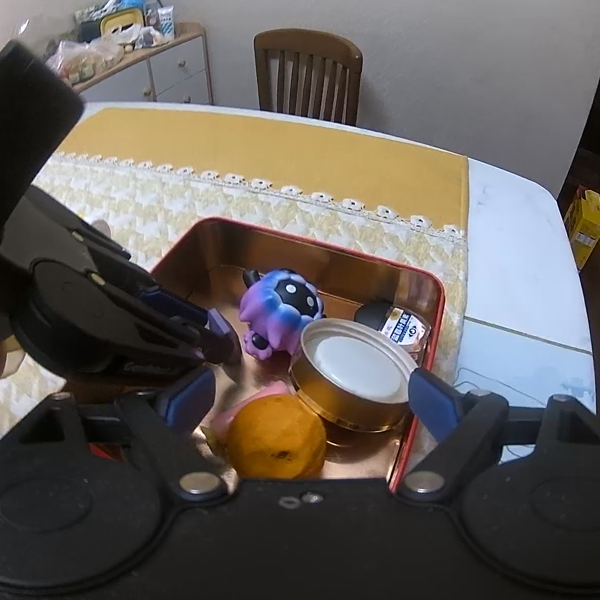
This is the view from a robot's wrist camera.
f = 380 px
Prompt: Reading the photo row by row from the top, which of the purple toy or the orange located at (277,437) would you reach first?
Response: The purple toy

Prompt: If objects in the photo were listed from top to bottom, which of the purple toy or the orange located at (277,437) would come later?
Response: The orange

